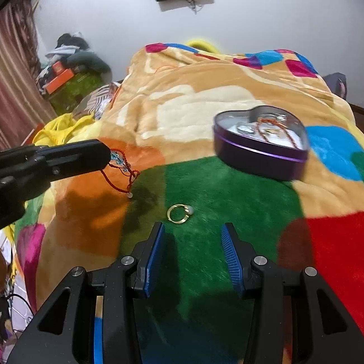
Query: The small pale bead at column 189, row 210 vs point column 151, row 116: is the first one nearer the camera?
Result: Yep
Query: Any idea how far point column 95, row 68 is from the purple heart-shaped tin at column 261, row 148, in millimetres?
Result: 1822mm
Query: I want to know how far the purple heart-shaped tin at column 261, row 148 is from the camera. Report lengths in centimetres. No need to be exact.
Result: 13cm
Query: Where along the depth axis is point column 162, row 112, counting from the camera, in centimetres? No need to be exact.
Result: 26cm
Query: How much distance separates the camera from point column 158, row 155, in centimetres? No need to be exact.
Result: 19cm
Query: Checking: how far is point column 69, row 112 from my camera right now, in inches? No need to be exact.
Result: 53in
